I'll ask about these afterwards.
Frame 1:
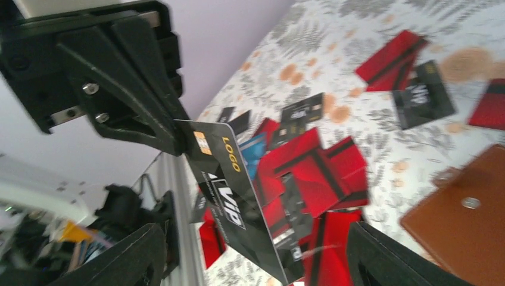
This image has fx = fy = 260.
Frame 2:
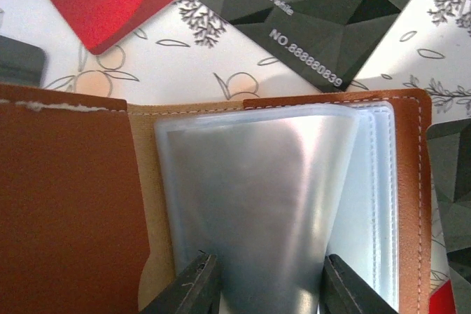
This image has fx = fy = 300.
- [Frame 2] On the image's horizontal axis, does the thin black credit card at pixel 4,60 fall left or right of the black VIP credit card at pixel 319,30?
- Left.
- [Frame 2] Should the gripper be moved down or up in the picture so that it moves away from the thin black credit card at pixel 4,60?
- Down.
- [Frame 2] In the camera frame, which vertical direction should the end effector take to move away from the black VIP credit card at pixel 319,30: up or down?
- Down.
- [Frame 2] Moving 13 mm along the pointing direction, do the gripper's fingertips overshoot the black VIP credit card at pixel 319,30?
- No.
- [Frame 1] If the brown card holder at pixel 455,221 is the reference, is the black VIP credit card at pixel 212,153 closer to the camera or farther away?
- Closer.
